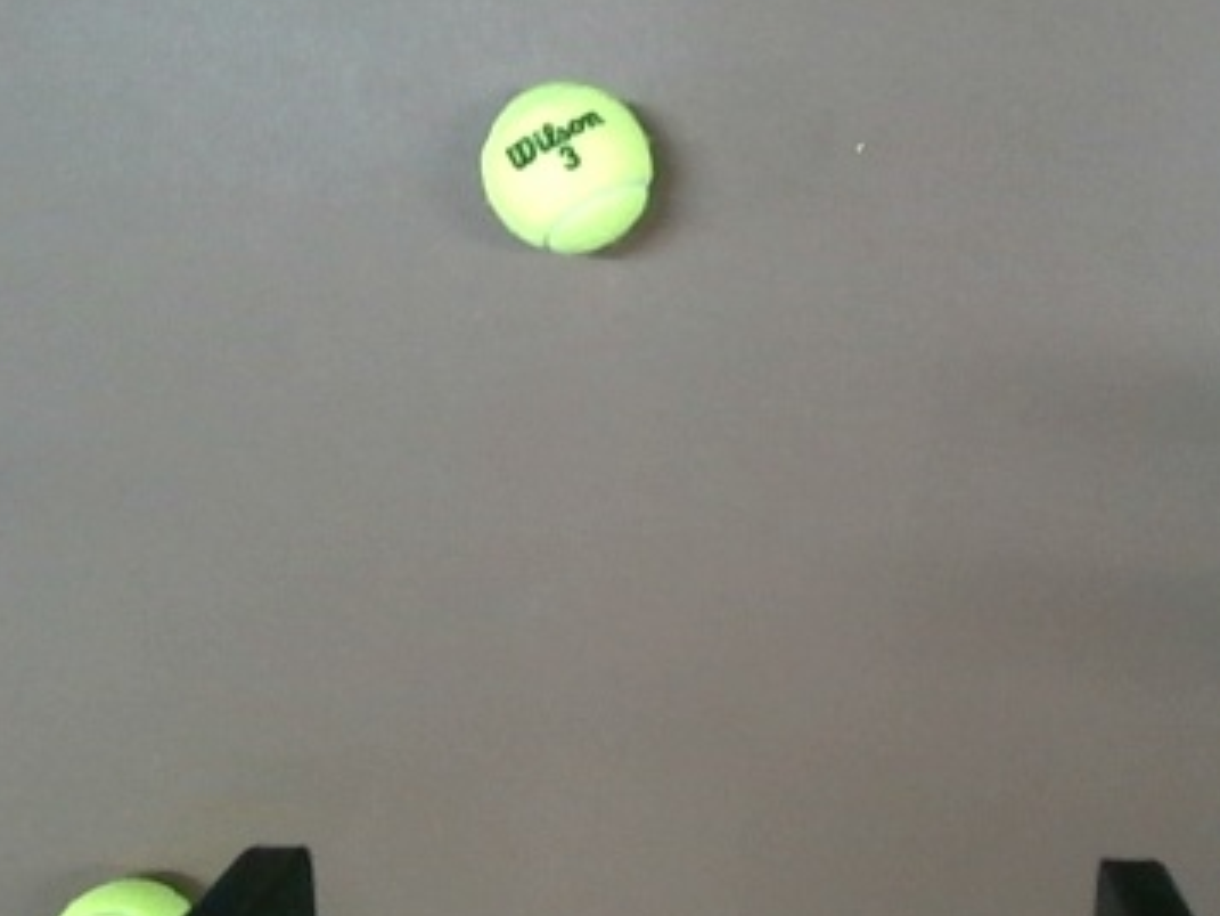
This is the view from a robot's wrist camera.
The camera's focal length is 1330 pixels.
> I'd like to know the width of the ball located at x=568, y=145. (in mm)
Just about 67 mm.
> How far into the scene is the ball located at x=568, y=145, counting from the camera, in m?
It's 0.525 m away.
